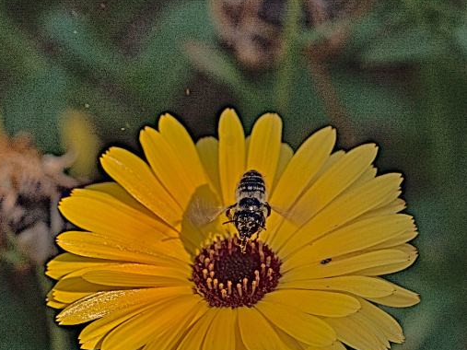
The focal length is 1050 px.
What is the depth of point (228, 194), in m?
0.174
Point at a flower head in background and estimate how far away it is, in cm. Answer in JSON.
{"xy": [13, 188], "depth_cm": 17.4}
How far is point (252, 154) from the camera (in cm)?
17.2
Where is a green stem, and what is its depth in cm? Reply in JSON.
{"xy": [55, 347], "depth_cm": 17.3}
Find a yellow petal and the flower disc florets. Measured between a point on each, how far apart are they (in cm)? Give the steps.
Yellow petal: pixel (352, 239), depth ≈ 15.9 cm
Flower disc florets: pixel (235, 272), depth ≈ 16.8 cm
Gap across the image ≈ 1.8 cm
Depth gap = 16.8 − 15.9 = 0.9 cm
Straight-line distance = √(gap across the image² + depth gap²) = √(1.8² + 0.9²) = 2.0 cm
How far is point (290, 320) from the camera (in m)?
0.150
